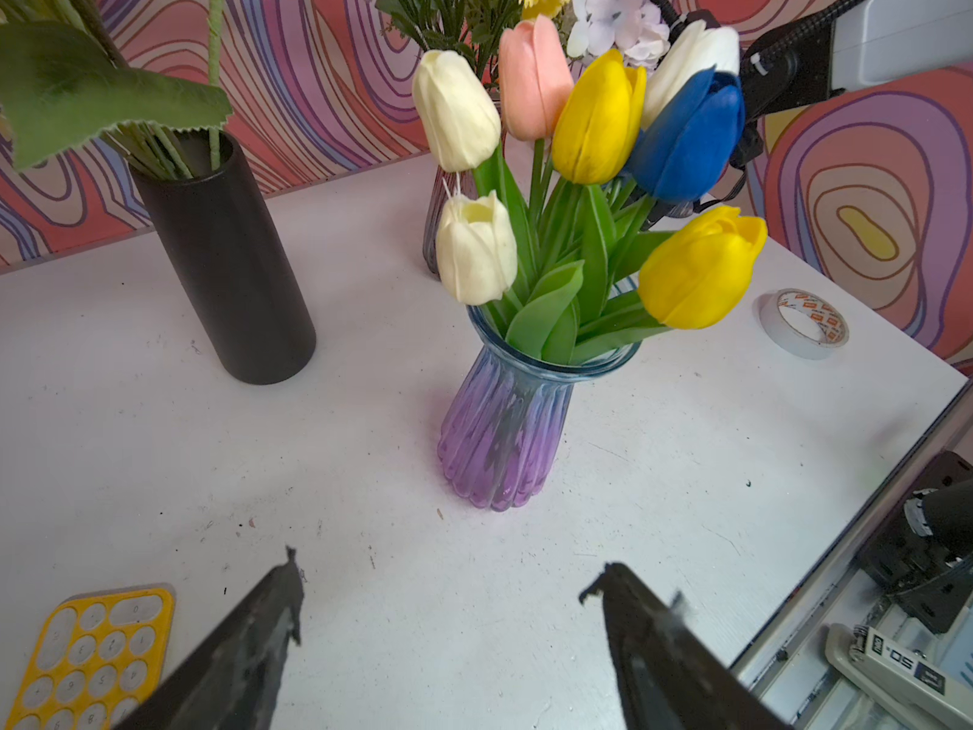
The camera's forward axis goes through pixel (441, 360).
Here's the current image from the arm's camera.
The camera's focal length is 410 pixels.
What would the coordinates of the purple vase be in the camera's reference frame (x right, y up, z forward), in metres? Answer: 0.041, -0.051, 0.288
